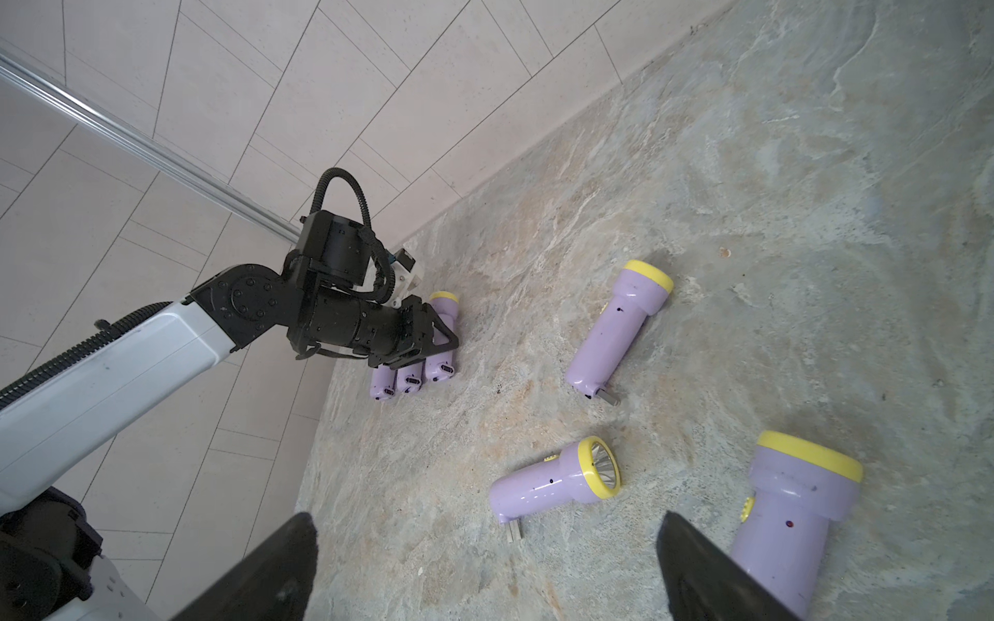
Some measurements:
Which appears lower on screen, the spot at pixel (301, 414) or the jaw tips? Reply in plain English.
In the picture, the jaw tips appear lower than the spot at pixel (301, 414).

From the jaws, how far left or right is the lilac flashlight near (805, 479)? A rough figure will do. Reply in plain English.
To be in line with the lilac flashlight near (805, 479), the fingertips should slide 18 cm right.

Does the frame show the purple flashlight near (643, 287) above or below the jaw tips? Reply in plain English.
The purple flashlight near (643, 287) appears above the jaw tips in the frame.

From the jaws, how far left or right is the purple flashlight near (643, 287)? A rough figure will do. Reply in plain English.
To be in line with the purple flashlight near (643, 287), the fingertips should slide 14 cm right.

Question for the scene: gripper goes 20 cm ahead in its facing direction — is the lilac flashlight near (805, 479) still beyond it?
No.

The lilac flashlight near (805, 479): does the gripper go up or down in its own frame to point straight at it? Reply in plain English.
In the gripper frame, the vertical direction toward the lilac flashlight near (805, 479) is down.

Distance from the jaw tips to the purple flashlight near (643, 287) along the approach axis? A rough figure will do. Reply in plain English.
Along the gripper's pointing direction, the purple flashlight near (643, 287) lies ahead of the fingertips by 22 cm.

